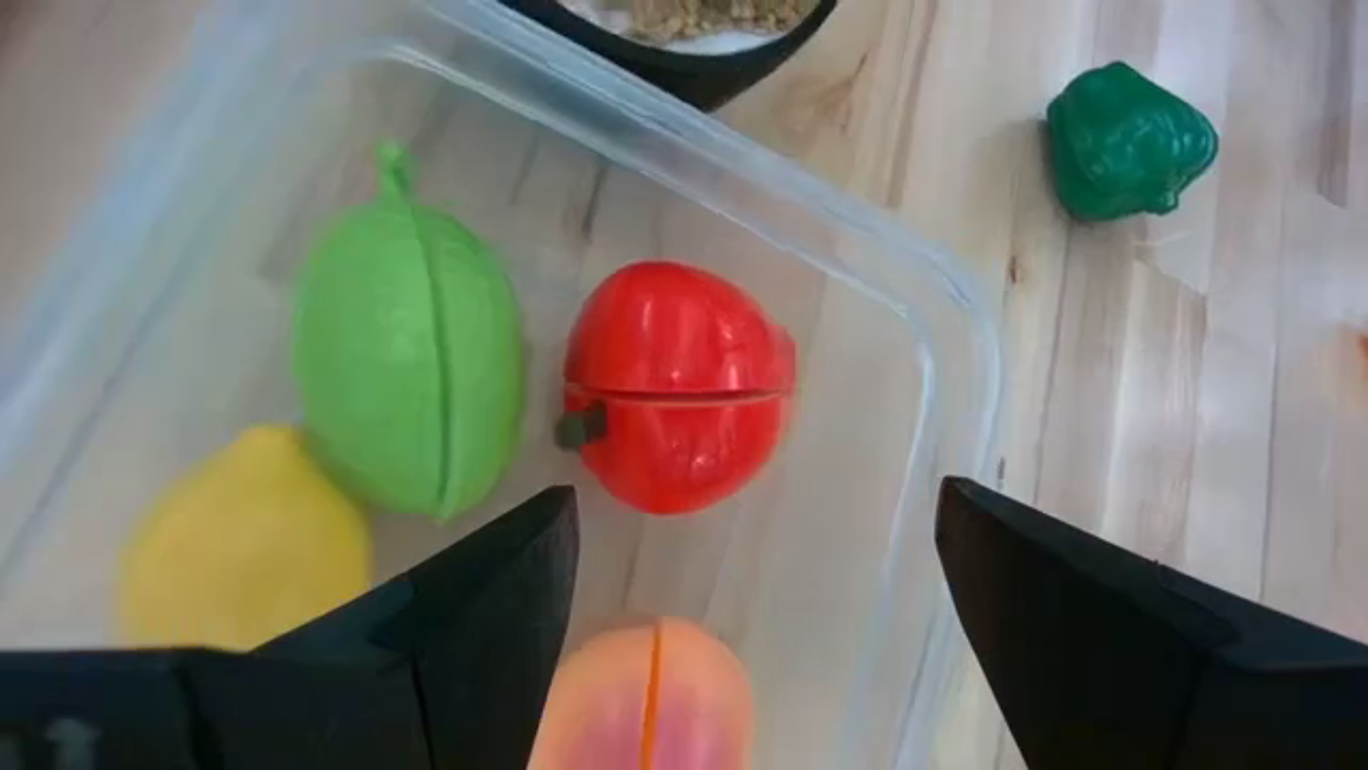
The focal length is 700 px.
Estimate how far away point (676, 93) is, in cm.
16.6
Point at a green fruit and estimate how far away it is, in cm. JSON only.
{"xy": [407, 311], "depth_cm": 13.6}
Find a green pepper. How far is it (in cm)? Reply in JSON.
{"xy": [1133, 137], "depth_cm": 23.8}
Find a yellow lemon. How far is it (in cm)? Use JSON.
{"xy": [249, 548], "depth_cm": 12.8}
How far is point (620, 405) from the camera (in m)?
0.151
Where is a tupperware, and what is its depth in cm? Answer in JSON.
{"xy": [582, 170], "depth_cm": 20.5}
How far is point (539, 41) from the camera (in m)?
0.134
